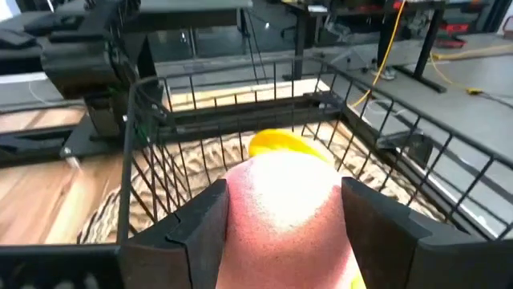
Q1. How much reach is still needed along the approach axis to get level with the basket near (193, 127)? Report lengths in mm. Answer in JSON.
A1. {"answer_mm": 298}

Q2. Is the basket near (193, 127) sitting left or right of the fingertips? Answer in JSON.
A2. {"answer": "left"}

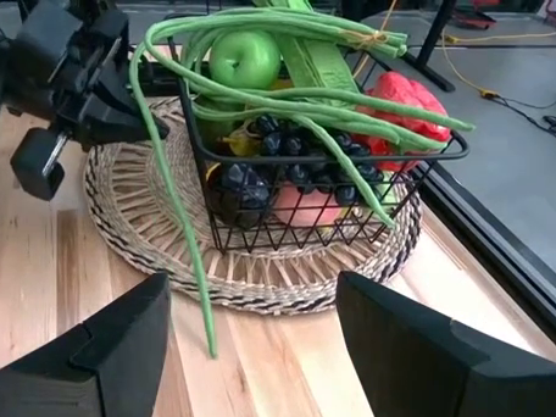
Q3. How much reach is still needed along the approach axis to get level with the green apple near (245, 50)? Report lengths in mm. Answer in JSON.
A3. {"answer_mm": 355}

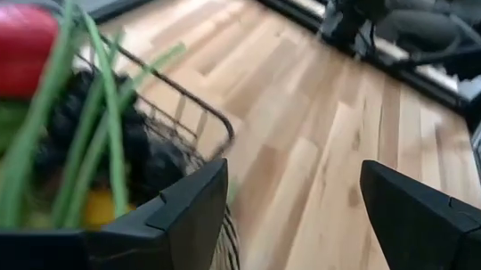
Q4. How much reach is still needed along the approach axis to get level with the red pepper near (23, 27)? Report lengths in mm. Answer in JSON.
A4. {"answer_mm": 120}

